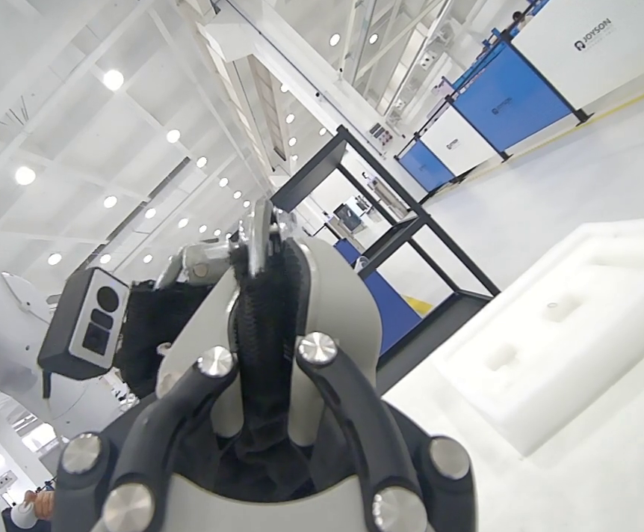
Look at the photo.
extra depth of the spot at column 146, row 48 over the foam tray at column 597, row 320:
2.66 m
the spot at column 589, row 44 distance to camera:
2.94 m
the spot at column 379, row 77 distance from lens:
5.42 m
the spot at column 641, row 263 or the spot at column 594, row 169 farther away:
The spot at column 594, row 169
the spot at column 36, row 124 range from camera:
2.60 m
depth at the spot at column 60, row 75:
2.52 m
direct distance the foam tray at column 597, row 320–the spot at column 641, row 263:
0.09 m
